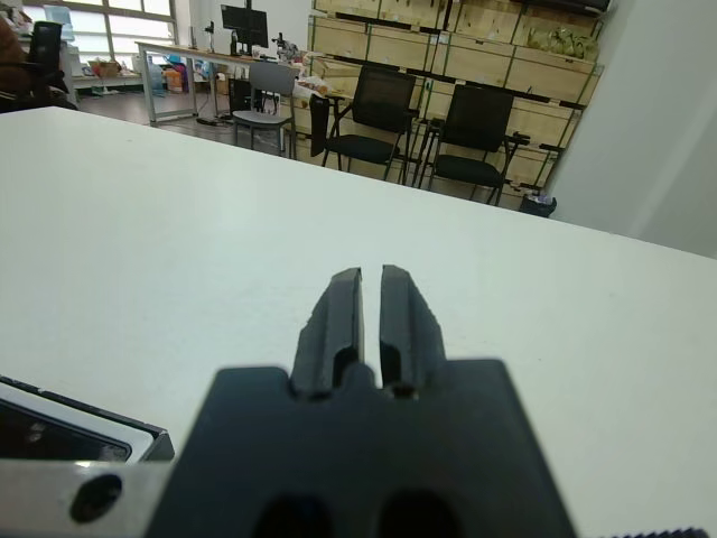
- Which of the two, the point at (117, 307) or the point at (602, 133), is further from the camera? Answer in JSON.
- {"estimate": "point at (602, 133)"}
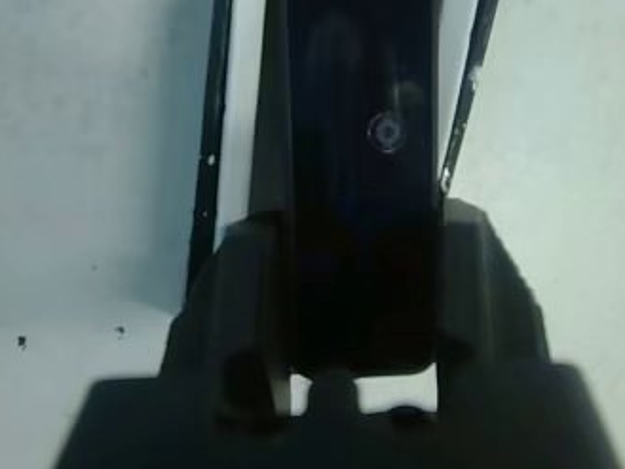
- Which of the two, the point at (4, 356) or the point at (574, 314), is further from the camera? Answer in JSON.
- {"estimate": "point at (574, 314)"}
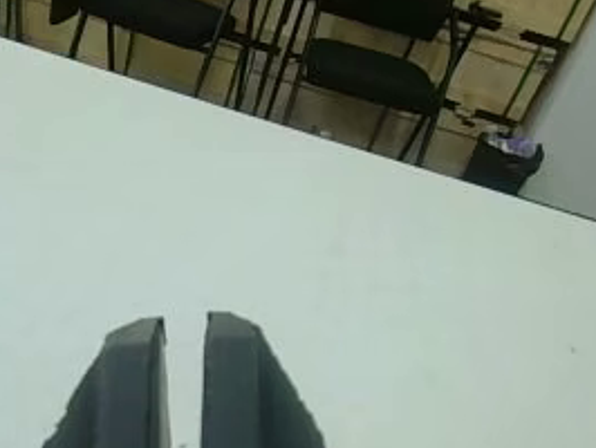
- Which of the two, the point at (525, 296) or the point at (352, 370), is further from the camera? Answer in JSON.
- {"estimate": "point at (525, 296)"}
